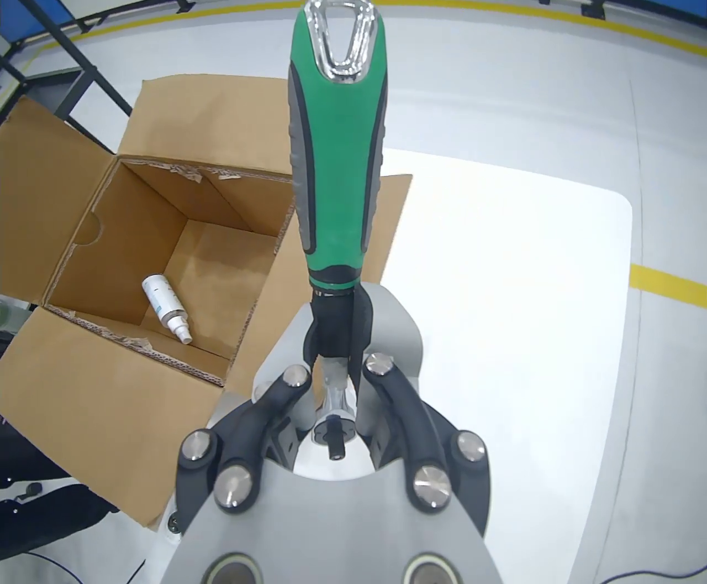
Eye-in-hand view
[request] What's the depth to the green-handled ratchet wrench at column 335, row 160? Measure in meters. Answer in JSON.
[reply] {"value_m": 0.075}
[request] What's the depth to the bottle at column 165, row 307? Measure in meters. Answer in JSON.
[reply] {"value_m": 0.412}
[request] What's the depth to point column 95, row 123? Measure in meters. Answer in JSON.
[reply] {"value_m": 1.606}
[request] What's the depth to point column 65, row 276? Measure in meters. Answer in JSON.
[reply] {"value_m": 0.348}
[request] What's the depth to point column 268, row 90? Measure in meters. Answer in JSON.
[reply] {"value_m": 0.308}
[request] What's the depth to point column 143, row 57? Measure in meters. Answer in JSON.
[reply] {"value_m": 1.801}
